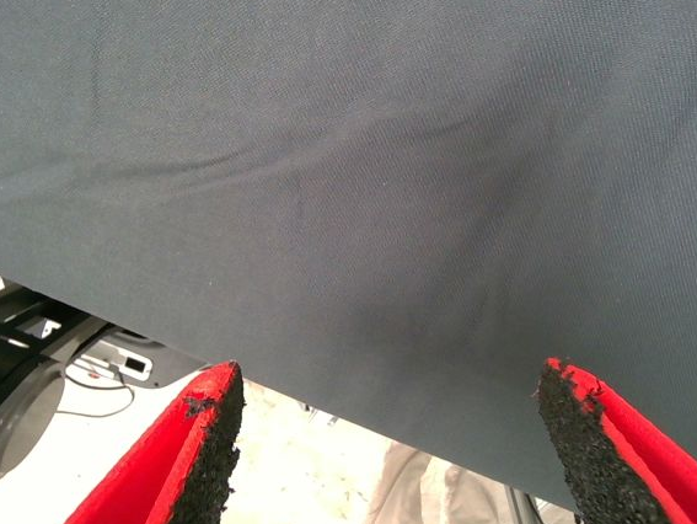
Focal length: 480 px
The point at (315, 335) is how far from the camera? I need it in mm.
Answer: 201 mm
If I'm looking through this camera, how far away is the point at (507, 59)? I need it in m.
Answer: 0.150 m
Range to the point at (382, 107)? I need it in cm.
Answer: 15.9 cm
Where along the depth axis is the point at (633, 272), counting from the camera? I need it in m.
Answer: 0.181 m
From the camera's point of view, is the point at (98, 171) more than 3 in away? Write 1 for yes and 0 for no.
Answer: 1
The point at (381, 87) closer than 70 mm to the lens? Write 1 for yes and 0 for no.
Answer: 0
